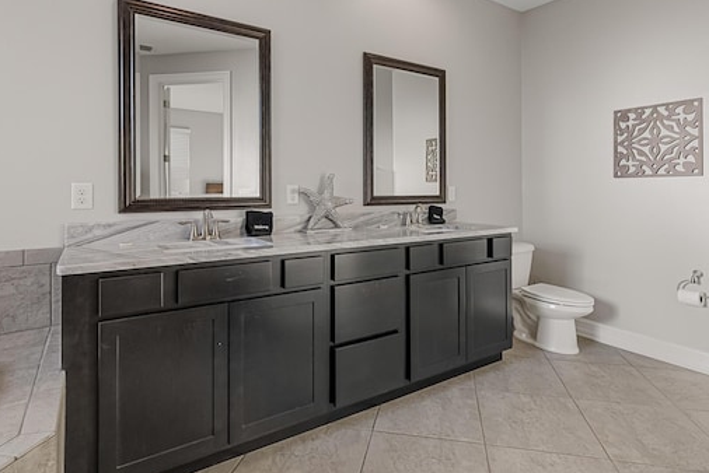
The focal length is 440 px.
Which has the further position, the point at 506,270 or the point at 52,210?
the point at 506,270

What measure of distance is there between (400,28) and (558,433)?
268 cm

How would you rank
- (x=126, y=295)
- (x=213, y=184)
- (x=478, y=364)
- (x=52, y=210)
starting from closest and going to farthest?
(x=126, y=295) → (x=52, y=210) → (x=213, y=184) → (x=478, y=364)

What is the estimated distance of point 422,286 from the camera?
2.49 m

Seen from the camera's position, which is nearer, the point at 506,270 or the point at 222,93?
the point at 222,93

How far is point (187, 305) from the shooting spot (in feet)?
5.84

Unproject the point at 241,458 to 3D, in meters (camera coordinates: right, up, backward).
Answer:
(-0.50, -0.99, -2.00)

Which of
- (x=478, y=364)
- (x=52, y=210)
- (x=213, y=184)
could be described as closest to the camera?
(x=52, y=210)

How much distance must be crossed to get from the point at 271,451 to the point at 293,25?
229 centimetres

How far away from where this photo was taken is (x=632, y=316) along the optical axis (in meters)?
3.17

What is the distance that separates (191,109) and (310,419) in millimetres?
1668

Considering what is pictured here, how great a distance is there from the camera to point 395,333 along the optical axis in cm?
240

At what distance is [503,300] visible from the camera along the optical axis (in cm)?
293

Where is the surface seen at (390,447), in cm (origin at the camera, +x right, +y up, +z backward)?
(17, -98, -206)

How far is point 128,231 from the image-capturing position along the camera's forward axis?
2159mm

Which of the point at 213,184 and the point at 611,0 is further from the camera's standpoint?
the point at 611,0

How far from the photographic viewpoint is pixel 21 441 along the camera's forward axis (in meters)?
1.18

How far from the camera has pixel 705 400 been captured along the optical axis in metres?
2.42

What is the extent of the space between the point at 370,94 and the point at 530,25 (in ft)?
6.31

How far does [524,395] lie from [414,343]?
2.40 feet

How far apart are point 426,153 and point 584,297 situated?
1.54m

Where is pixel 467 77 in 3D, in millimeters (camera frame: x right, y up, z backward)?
(909, 1278, -3463)

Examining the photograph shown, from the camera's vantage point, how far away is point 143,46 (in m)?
2.15
